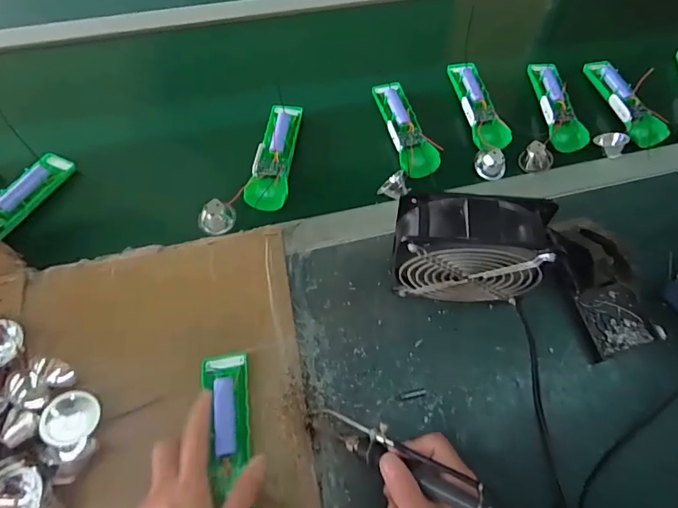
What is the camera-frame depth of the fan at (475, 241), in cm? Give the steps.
Edges: (395, 247), (553, 247)
Physical span across the line of sight: about 16.3 cm
Span in pixels = 553 - 395 = 158 px
Focal length: about 450 px
Depth = focal length * physical span / span in pixels = 450 * 16.3 / 158 = 46.4 cm
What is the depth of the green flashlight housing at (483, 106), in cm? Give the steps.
Edges: (456, 64), (499, 149)
Physical span across the line of sight: about 13.9 cm
Span in pixels = sqrt((499 - 456)^2 + (149 - 64)^2) = 95 px
Depth = focal length * physical span / span in pixels = 450 * 13.9 / 95 = 65.8 cm
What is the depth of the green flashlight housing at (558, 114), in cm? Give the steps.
Edges: (532, 64), (576, 152)
Physical span across the line of sight: about 14.2 cm
Span in pixels = sqrt((576 - 532)^2 + (152 - 64)^2) = 98 px
Depth = focal length * physical span / span in pixels = 450 * 14.2 / 98 = 65.2 cm
